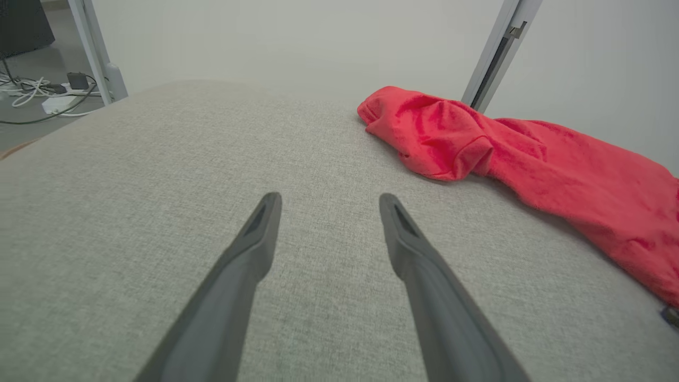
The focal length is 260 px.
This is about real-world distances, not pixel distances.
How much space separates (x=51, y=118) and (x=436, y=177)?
1.41 m

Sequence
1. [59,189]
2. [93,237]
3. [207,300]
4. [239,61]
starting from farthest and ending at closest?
[239,61] → [59,189] → [93,237] → [207,300]

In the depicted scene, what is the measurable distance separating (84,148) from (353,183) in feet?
0.83

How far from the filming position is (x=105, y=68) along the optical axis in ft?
2.45

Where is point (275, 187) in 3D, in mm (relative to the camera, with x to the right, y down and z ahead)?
(-52, 3, 213)

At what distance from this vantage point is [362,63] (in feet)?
2.07

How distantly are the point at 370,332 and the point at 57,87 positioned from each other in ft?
5.12

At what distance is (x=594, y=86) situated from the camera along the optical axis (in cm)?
57.7

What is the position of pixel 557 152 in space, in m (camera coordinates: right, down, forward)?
(0.253, -0.036, 0.291)

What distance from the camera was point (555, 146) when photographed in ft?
0.97

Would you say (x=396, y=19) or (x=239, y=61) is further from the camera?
(x=239, y=61)

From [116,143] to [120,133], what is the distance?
21mm

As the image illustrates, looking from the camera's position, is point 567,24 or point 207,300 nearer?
point 207,300

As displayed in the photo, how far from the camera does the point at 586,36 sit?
20.69 inches

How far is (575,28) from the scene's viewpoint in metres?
0.52

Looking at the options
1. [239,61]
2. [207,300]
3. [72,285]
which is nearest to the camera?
[207,300]

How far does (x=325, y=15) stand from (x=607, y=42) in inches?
24.41

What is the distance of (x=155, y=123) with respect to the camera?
10.90 inches

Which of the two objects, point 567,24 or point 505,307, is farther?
point 567,24

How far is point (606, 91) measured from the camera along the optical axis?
57.8 cm

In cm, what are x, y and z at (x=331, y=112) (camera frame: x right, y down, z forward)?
(-1.0, -9.5, 34.4)

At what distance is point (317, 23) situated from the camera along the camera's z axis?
594 mm

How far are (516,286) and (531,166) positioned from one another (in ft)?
0.37
